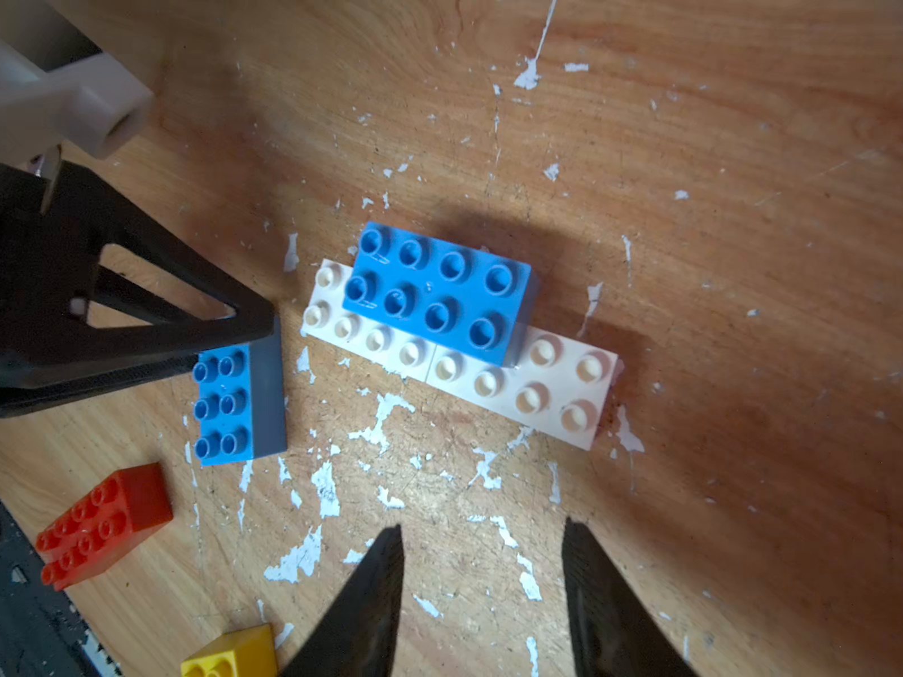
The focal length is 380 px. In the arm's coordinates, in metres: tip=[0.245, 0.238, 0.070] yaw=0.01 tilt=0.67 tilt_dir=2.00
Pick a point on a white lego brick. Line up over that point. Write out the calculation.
White lego brick: pixel (548, 393)
Where the gripper would land: (533, 489)
Gap right in the image ≈ 0.010 m
Gap up in the image ≈ 0.036 m
Image right, in the arm's axes = (cos(yaw), sin(yaw)) = (cos(0.01), sin(0.01)) = (1.000, 0.010)
Image up, in the arm's axes = (-sin(yaw), cos(yaw)) = (-0.010, 1.000)
Move = gap right · image right + gap up · image up = 0.010 · (1.000, 0.010) + 0.036 · (-0.010, 1.000) = (0.010, 0.036) m
Goal = tip + move = (0.245, 0.238) + (0.010, 0.036) = (0.255, 0.274) m
Length of the move = √(0.010² + 0.036²) = 0.037 m
Lined up to begin with (within 0.02 m)? 0.037 ≥ 0.02, so no
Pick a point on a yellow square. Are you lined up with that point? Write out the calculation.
Yellow square: pixel (240, 654)
Where the gripper would land: (533, 489)
Gap right in the image ≈ -0.125 m
Gap up in the image ≈ -0.070 m
Image right, in the arm's axes = (cos(yaw), sin(yaw)) = (cos(0.01), sin(0.01)) = (1.000, 0.010)
Image up, in the arm's axes = (-sin(yaw), cos(yaw)) = (-0.010, 1.000)
Move = gap right · image right + gap up · image up = -0.125 · (1.000, 0.010) + (-0.070) · (-0.010, 1.000) = (-0.124, -0.071) m
Goal = tip + move = (0.245, 0.238) + (-0.124, -0.071) = (0.121, 0.167) m
Length of the move = √((-0.124)² + (-0.071)²) = 0.143 m
Lined up (within 0.02 m)? 0.143 ≥ 0.02, so no
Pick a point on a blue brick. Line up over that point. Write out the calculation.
Blue brick: pixel (447, 292)
Where the gripper would land: (533, 489)
Gap right in the image ≈ -0.021 m
Gap up in the image ≈ 0.068 m
Image right, in the arm's axes = (cos(yaw), sin(yaw)) = (cos(0.01), sin(0.01)) = (1.000, 0.010)
Image up, in the arm's axes = (-sin(yaw), cos(yaw)) = (-0.010, 1.000)
Move = gap right · image right + gap up · image up = -0.021 · (1.000, 0.010) + 0.068 · (-0.010, 1.000) = (-0.022, 0.068) m
Goal = tip + move = (0.245, 0.238) + (-0.022, 0.068) = (0.223, 0.306) m
Length of the move = √((-0.022)² + 0.068²) = 0.071 m
Lined up to begin with (within 0.02 m)? 0.071 ≥ 0.02, so no
